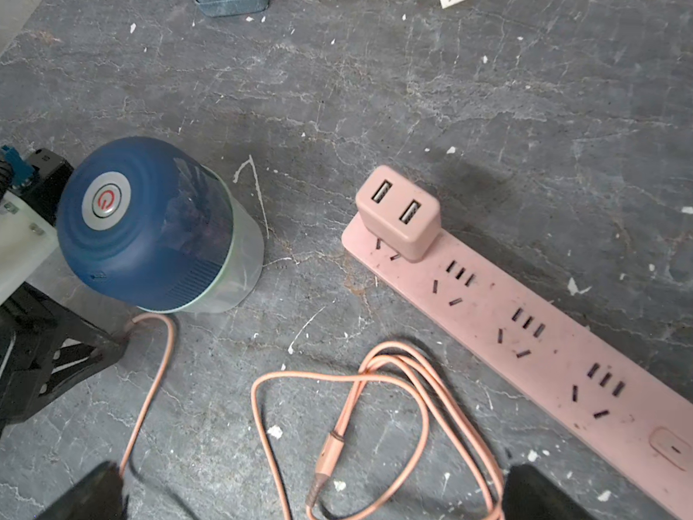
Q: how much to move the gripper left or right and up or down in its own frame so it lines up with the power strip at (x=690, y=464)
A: 172 millimeters to the right, 75 millimeters down
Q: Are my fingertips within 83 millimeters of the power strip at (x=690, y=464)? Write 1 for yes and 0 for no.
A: 0
